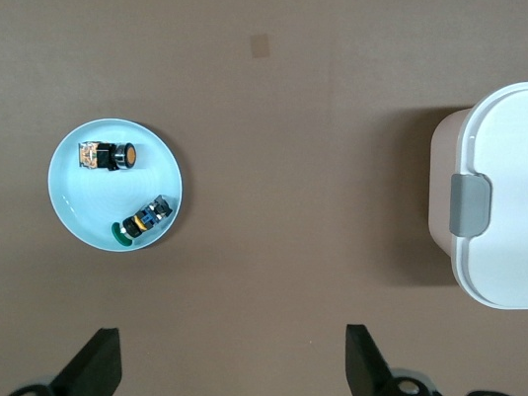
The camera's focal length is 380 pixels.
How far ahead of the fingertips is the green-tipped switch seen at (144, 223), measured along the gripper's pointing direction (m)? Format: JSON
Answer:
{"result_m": 0.346}
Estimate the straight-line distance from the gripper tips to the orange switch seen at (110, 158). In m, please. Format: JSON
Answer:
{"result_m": 0.401}
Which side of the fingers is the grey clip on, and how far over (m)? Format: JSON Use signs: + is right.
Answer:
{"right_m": 0.223}
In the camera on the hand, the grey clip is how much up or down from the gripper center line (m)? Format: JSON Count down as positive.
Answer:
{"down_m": -0.027}
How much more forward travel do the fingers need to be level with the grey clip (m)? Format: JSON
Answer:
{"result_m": 0.218}
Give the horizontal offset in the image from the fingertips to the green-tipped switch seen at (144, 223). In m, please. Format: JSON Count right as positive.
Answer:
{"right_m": -0.144}
